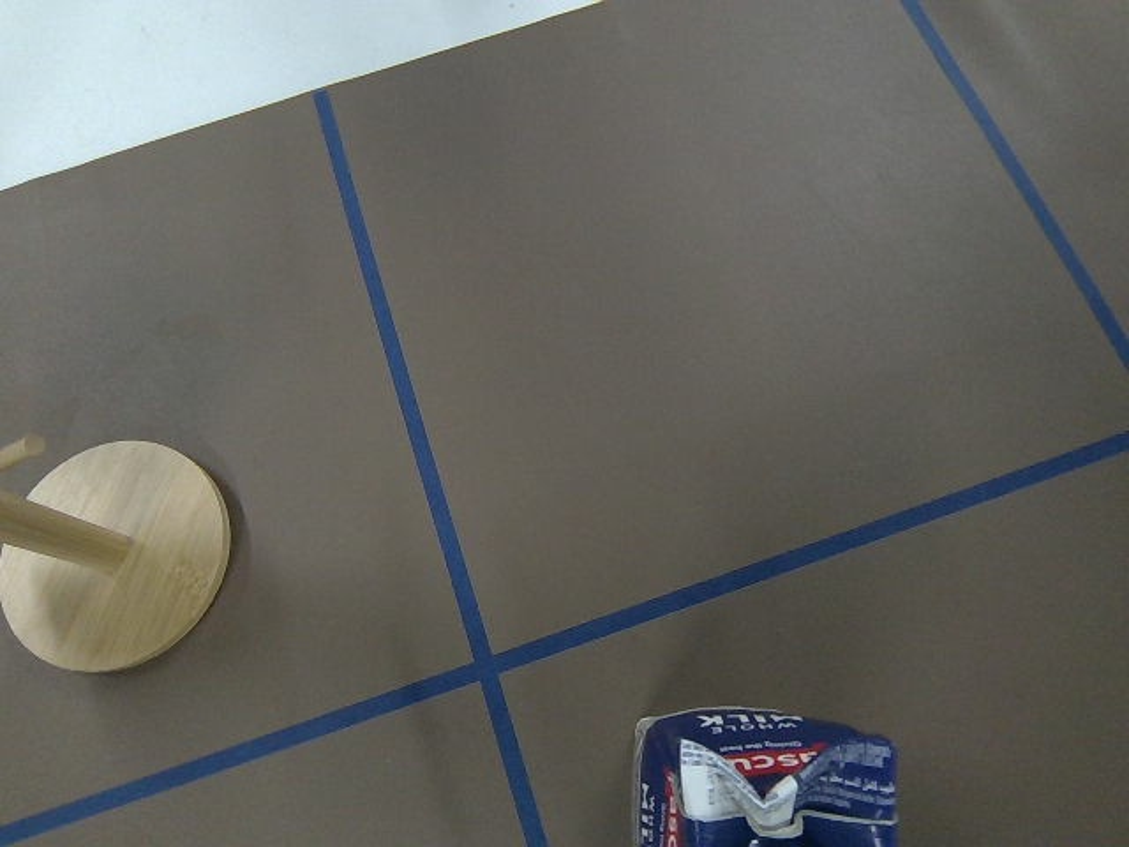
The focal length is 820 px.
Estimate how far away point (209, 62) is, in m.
0.592
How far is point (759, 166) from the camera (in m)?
0.524
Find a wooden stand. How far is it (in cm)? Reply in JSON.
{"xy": [119, 542], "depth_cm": 44.5}
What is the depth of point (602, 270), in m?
0.506
